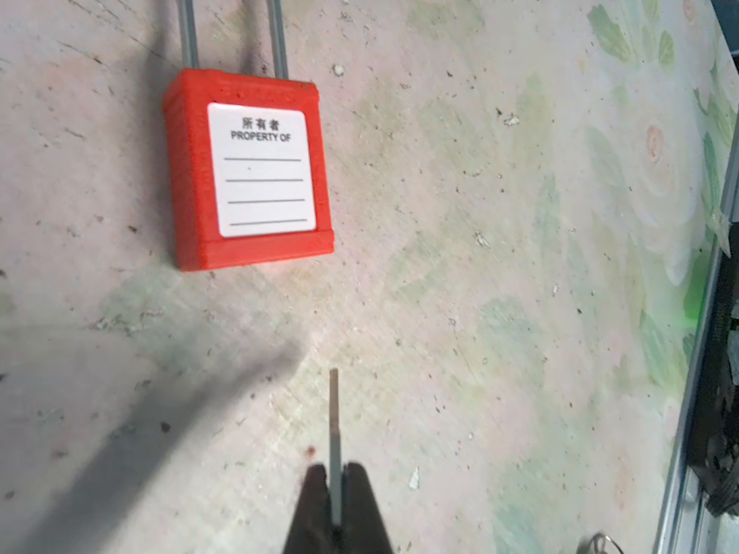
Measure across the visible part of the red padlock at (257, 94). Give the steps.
Physical size ≈ 4.1 cm
Edge pixels: (161, 104), (315, 88)
Size in pixels = √((315 − 161)² + (104 − 88)²) = 155 px
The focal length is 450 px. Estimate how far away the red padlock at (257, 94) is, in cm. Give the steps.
Depth = focal length × physical size ÷ size in pixels = 450 × 4.1 ÷ 155 = 11.9 cm
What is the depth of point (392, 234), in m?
0.165
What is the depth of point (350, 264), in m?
0.154
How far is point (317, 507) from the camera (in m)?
0.079
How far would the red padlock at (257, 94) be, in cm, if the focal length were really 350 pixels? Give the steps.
Depth = focal length × physical size ÷ size in pixels = 350 × 4.1 ÷ 155 = 9.3 cm
